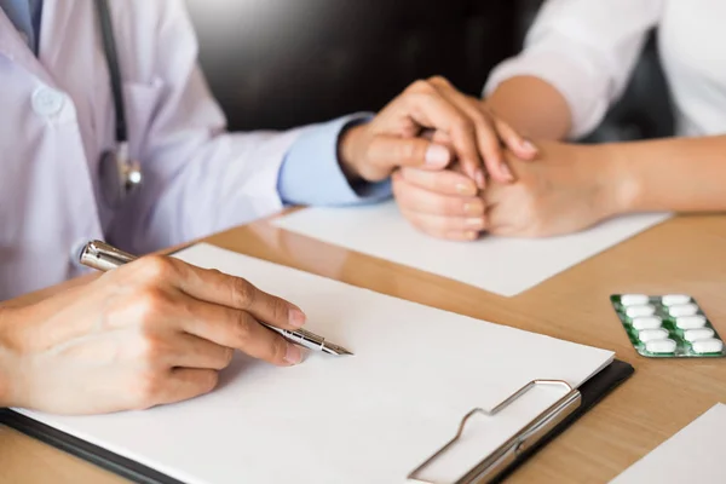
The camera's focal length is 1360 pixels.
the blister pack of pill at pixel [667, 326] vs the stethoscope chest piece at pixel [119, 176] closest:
blister pack of pill
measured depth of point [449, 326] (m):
0.733
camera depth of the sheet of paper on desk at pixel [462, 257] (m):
0.834
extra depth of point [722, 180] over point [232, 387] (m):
0.194
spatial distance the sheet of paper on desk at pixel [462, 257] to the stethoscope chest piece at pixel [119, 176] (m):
0.265
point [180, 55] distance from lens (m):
1.023
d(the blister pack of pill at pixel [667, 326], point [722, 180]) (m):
0.180
